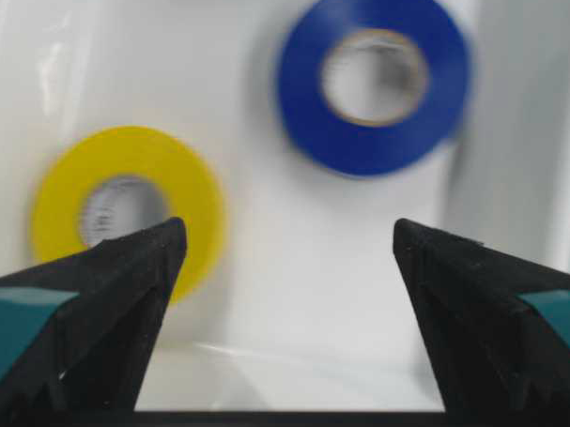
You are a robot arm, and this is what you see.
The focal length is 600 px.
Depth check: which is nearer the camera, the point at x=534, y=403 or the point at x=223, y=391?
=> The point at x=534, y=403.
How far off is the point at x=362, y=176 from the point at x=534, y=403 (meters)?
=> Roughly 0.139 meters.
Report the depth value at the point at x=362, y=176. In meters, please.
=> Roughly 0.222 meters.
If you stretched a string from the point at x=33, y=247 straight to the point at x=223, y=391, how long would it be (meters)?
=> Roughly 0.097 meters.
